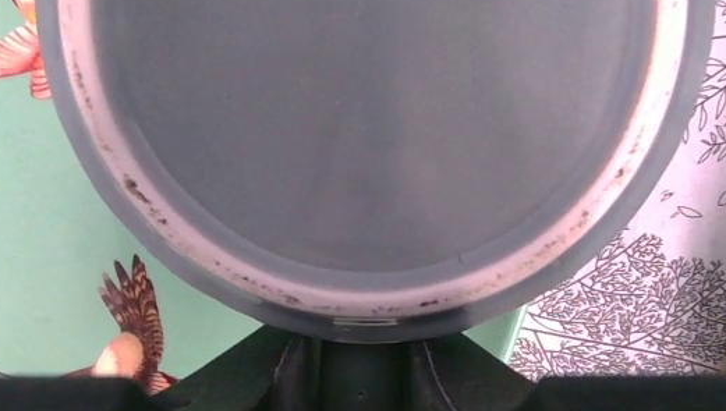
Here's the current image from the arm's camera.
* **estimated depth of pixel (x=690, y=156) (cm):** 17.4
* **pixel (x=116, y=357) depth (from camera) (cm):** 19.4
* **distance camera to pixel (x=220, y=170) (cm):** 9.9
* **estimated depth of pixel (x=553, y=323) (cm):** 18.8
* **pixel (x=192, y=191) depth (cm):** 10.1
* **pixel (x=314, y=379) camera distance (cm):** 10.6
